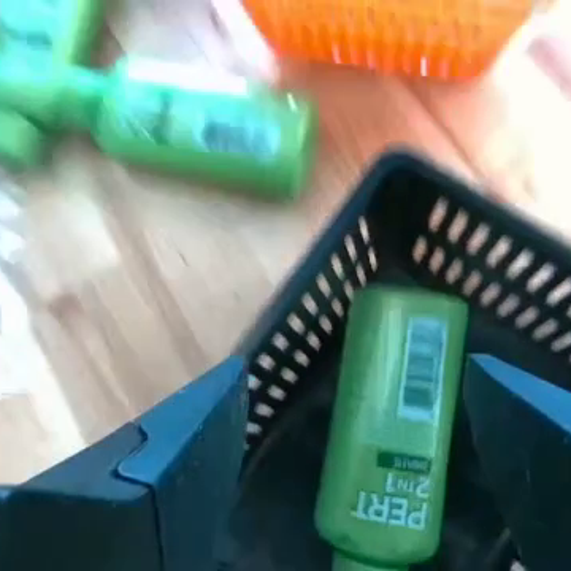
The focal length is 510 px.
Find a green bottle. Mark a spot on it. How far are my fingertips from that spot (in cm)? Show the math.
Where the fingertips would meet: pixel (366, 370), depth ~ 10.9 cm
Green bottle: pixel (389, 429), depth ~ 14.6 cm
Ahead = object depth - fingertip depth = 14.6 - 10.9 = 3.7 cm
Right of the fingertips ~ 1.0 cm
Down from the fingertips ~ 2.3 cm
Total distance = sqrt(ahead**2 + right**2 + down**2) = sqrt(3.7**2 + 1.0**2 + 2.3**2) = 4.5 cm
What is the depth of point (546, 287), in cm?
14.6
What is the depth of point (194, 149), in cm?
18.2
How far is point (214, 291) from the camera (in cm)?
19.3
